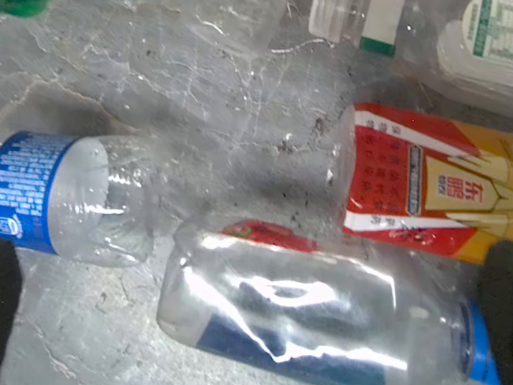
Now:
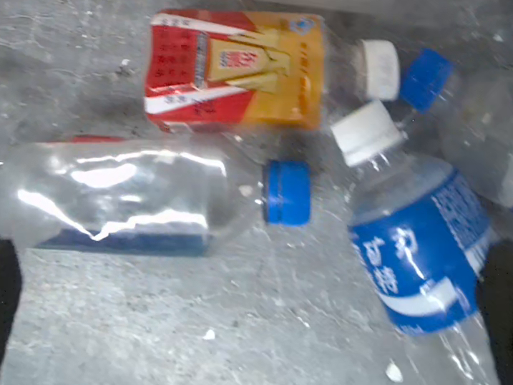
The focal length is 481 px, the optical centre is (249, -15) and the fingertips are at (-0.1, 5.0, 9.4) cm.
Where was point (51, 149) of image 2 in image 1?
[233, 248]
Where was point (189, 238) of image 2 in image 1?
out of view
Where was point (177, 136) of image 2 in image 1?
[359, 246]
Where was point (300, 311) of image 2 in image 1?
out of view
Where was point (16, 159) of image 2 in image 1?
[194, 252]
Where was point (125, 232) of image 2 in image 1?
[310, 360]
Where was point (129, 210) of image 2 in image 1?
[318, 338]
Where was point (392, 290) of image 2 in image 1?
out of view
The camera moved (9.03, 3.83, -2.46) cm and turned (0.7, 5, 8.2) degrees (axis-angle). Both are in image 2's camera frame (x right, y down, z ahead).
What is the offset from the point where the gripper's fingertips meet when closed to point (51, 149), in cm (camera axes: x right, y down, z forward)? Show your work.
Match in image 1: (233, 248)
Lens distortion: small
Corrected for the turn = (233, 248) rotated by (-0.7, -5, -8.2) degrees = (229, 259)
Parallax in x = 229 − 51 = 178 px
Pixels from centre = 229 − 249 = -20 px
Depth = (focal length × move right − pixels from centre × move ahead) / parallax = (481 × 9.03 − (-20) × (-2.46)) / 178 = (4343.43 − 49.2) / 178 = 4294.23 / 178 = 24.1 cm
Right of the camera ≈ -9.9 cm
Down from the camera ≈ 7.7 cm
Offset = (right, down, depth) − fingertips = (-9.9, 7.7, 24.1) − (-0.1, 5.0, 9.4) = (-9.8, 2.7, 14.7) cm
Would closing now pinch that exact spot? no
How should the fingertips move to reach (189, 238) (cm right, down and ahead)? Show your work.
Match in image 1: out of view, so can't triangulate
Estimated depth ≈ 22.9 cm
Right of the camera ≈ -2.8 cm
Down from the camera ≈ 11.3 cm
Offset = (right, down, depth) − fingertips = (-2.8, 11.3, 22.9) − (-0.1, 5.0, 9.4) = (-2.7, 6.3, 13.5) cm
Would closing now pinch that exact spot? no
